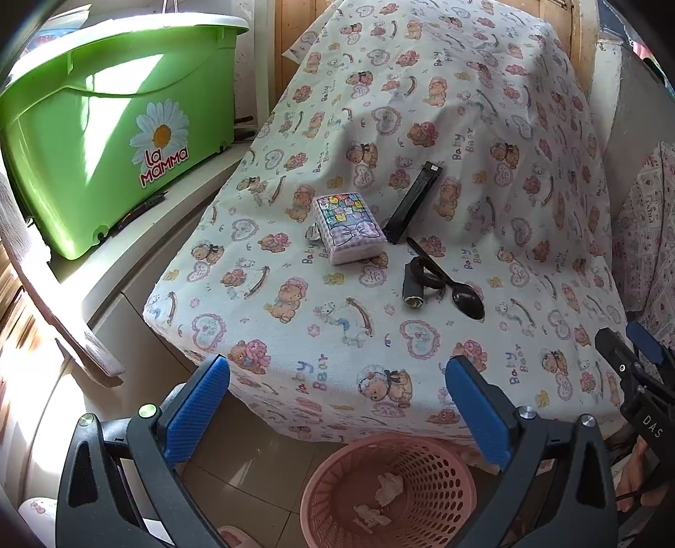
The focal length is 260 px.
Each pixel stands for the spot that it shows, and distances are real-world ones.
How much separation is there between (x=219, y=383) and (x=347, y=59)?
1.363 feet

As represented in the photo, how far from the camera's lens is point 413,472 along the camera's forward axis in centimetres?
38.4

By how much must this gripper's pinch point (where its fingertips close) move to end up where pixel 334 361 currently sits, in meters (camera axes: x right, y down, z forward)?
(-0.001, 0.021, 0.047)

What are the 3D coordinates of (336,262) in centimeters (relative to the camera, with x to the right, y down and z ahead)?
(0.0, -1.7, 24.2)

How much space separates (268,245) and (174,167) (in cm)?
23.4

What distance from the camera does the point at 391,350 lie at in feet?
0.606

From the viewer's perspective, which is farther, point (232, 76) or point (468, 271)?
point (232, 76)

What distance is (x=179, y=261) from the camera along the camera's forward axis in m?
0.242

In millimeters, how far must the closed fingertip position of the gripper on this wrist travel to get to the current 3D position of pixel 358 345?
61

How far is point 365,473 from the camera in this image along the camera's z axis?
43.7 cm

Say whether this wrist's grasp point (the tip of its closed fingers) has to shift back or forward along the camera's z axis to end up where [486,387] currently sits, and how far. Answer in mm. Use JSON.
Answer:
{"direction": "back", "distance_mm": 55}

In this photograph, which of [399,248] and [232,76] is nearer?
[399,248]

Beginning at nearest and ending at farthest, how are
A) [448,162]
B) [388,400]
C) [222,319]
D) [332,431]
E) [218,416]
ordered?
[388,400] → [222,319] → [448,162] → [332,431] → [218,416]

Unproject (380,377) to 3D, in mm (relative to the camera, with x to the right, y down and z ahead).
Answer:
(31, 66, 169)

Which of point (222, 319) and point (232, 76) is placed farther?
point (232, 76)

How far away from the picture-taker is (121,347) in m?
0.238

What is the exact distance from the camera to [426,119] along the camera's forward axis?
9.06 inches

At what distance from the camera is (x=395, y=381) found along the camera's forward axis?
167 mm

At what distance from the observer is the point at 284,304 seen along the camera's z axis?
21.1 cm

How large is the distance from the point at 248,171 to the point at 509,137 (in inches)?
13.49

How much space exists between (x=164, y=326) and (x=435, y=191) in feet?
0.999

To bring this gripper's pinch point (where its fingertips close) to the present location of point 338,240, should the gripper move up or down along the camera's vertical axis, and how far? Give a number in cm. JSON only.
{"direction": "up", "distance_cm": 7.1}

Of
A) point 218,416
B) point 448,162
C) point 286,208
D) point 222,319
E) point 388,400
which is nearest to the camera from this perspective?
point 388,400

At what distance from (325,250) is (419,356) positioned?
0.140m

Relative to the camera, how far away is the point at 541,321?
0.664 feet

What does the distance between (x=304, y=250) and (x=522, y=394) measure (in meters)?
0.243

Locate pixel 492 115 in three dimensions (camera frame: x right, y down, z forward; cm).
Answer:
(17.1, -18.2, 20.2)
